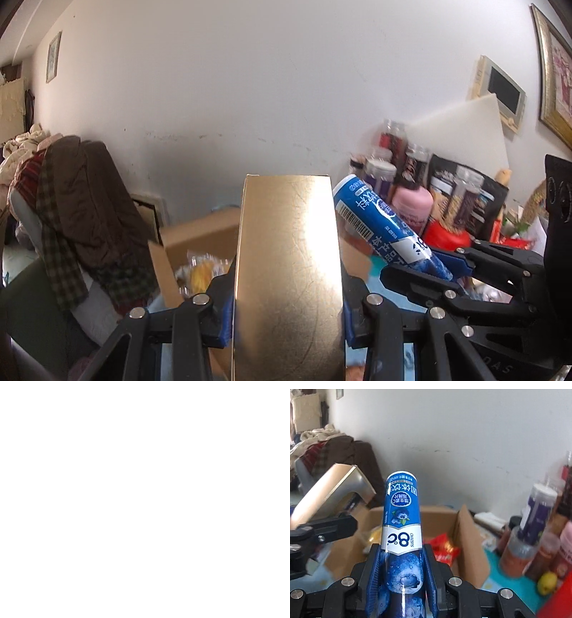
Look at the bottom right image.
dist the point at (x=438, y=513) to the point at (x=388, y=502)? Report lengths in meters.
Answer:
0.332 meters
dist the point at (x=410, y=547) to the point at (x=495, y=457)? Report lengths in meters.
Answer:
0.537 meters
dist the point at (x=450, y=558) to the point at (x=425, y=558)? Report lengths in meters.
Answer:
0.276 meters
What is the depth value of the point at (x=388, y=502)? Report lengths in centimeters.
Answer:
12.1 centimeters
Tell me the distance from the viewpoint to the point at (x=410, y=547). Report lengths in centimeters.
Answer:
9.8 centimeters
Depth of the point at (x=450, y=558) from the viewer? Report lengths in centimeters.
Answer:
35.8 centimeters
